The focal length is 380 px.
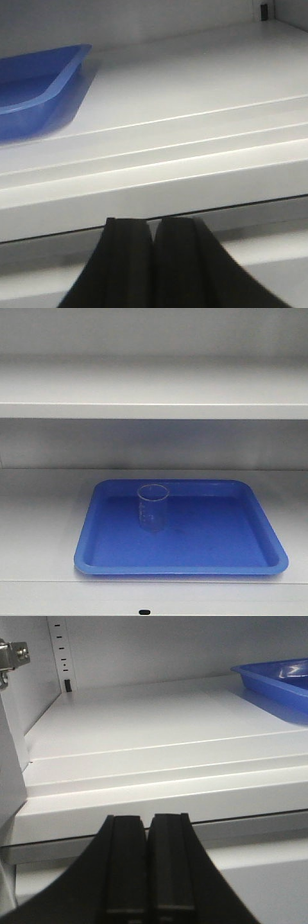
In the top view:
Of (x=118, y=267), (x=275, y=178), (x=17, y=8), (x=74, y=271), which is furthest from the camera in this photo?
(x=17, y=8)

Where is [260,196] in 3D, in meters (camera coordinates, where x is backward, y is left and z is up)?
(-0.212, -0.059, -0.024)

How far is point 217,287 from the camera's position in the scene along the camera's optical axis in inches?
3.13

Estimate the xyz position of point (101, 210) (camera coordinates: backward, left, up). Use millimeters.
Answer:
(-216, 30, -32)

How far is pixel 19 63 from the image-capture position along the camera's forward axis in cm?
50.1

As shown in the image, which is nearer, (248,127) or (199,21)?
(248,127)

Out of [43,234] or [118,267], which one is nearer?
[118,267]

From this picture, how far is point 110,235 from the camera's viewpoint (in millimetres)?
105

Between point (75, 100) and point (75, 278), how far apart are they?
7.88 inches

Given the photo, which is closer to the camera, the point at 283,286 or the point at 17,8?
the point at 283,286

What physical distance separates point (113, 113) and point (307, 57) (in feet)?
0.645

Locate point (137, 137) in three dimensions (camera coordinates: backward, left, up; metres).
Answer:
(-0.270, 0.012, 0.012)

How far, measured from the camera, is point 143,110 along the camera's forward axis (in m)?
0.319

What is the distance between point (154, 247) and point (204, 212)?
12.2 centimetres

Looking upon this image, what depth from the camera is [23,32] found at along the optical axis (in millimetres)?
604

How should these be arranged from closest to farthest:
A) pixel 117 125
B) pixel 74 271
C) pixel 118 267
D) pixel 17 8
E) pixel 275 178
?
pixel 118 267 < pixel 275 178 < pixel 74 271 < pixel 117 125 < pixel 17 8

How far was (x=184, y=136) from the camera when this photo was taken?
256 mm

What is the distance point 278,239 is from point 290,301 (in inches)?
1.93

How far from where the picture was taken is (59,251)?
0.754ft

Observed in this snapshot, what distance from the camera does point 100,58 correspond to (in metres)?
0.561

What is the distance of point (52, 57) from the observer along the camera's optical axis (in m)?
0.497

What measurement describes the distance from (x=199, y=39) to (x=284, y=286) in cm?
39.9

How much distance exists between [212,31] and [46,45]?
267mm
